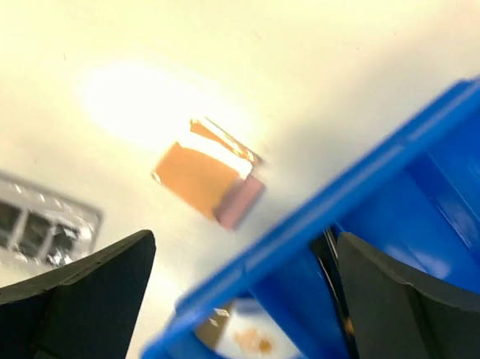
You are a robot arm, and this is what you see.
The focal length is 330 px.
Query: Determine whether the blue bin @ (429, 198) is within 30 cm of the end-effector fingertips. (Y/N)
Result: Y
